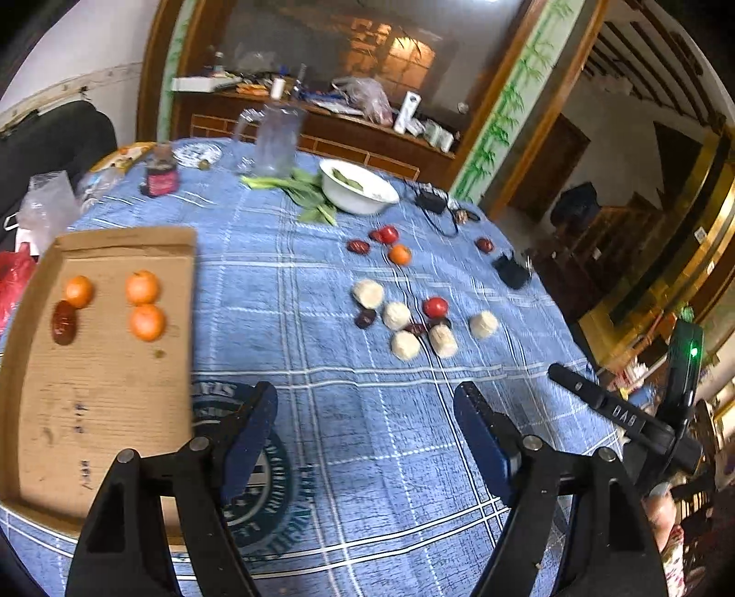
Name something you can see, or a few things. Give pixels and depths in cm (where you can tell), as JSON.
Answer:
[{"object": "cardboard tray", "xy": [106, 394]}, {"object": "white bowl", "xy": [359, 188]}, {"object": "glass jug", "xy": [274, 139]}, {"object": "blue-clothed desk", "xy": [321, 285], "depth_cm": 32.9}, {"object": "dark red date", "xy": [64, 322]}]

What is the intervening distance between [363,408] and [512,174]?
1.13 metres

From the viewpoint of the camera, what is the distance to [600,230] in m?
2.35

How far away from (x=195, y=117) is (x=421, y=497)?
4.476 ft

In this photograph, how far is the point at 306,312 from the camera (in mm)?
294

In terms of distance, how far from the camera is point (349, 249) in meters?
0.39

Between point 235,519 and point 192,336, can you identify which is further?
point 192,336

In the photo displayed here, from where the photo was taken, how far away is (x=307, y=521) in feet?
0.52

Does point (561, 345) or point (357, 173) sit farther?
point (357, 173)

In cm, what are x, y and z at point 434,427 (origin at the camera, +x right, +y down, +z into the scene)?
(6.6, 11.4, 25.0)

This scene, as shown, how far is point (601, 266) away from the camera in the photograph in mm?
2330

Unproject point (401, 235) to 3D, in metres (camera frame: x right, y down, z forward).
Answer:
(0.061, -0.129, 0.480)

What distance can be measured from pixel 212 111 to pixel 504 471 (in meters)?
1.28

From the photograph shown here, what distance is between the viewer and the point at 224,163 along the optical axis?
18.35 inches

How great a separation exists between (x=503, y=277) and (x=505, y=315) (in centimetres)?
11.7

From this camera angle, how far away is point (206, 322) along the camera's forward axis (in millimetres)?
240

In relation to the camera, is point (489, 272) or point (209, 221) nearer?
point (209, 221)

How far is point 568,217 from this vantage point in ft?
7.85
